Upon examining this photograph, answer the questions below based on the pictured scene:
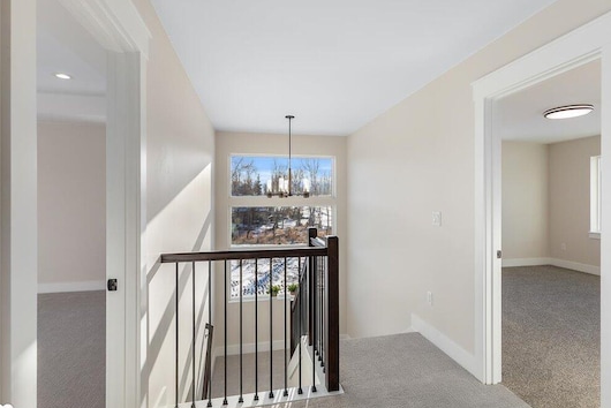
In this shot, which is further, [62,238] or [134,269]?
[62,238]

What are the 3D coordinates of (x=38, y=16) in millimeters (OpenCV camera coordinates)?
(-1134, -799, 1419)

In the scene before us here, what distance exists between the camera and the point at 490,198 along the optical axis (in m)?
2.18

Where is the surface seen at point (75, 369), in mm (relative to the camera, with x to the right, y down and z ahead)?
(-1761, 1274, 2519)

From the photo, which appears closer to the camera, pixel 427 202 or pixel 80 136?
pixel 427 202

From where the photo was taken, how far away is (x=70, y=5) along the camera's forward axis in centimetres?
121

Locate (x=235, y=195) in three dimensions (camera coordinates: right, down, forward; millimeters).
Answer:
(-1143, -142, 5331)

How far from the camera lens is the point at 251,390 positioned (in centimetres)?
455

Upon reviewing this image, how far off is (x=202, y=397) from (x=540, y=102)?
5384 millimetres

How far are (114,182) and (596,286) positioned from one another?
6404 millimetres

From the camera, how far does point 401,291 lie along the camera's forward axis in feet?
11.2

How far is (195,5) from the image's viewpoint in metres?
1.85

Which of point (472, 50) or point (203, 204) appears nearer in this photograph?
point (472, 50)

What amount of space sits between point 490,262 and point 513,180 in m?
5.13

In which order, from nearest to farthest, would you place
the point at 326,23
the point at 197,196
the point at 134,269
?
the point at 134,269, the point at 326,23, the point at 197,196

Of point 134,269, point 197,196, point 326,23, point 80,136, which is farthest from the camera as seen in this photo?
point 80,136

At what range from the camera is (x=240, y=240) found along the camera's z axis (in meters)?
5.41

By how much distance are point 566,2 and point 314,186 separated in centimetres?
416

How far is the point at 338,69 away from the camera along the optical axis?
2.69 m

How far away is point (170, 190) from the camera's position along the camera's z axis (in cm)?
224

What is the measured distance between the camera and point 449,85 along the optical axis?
8.58 feet

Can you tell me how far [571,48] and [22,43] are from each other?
7.43 ft

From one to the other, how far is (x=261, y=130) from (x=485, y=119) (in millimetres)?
3518
